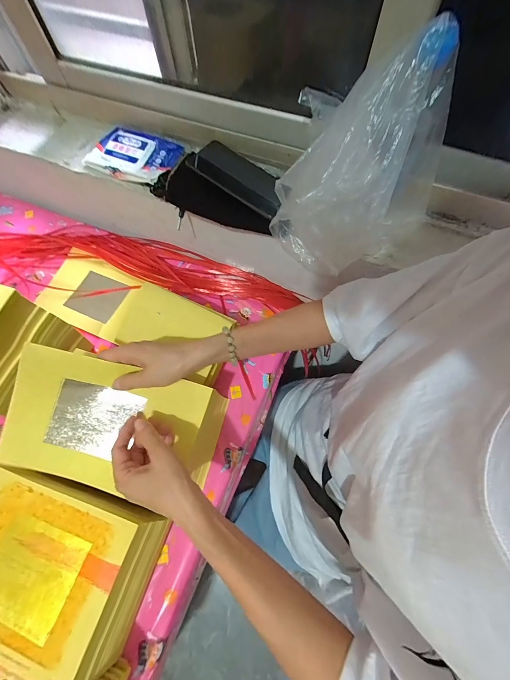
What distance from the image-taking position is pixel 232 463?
0.443 meters

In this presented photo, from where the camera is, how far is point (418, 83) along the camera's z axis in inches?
9.44

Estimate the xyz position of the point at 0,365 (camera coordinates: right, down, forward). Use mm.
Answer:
(-342, 34, 380)

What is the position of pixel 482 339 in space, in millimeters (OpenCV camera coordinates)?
(173, 0, 215)

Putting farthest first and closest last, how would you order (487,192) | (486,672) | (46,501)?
1. (487,192)
2. (46,501)
3. (486,672)

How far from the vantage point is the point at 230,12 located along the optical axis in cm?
53.3

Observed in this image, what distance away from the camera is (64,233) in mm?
600

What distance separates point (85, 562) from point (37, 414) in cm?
17.9

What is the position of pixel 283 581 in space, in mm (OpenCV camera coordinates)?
(29, 247, 290)

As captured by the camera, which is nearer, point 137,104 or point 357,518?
point 357,518

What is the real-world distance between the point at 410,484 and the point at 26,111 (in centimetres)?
90.7

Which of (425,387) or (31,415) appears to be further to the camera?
(31,415)

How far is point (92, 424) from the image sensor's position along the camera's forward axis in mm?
370

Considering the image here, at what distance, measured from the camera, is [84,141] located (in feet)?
1.794

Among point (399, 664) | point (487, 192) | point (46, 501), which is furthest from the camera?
point (487, 192)

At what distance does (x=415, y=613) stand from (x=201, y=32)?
1021 mm

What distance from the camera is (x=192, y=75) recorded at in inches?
17.51

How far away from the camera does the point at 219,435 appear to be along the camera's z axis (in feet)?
1.506

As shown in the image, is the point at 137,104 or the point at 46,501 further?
the point at 137,104

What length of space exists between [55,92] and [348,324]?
67.0cm

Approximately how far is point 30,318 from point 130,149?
325 millimetres

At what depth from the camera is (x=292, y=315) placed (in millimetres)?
388

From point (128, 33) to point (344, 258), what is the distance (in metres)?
0.535
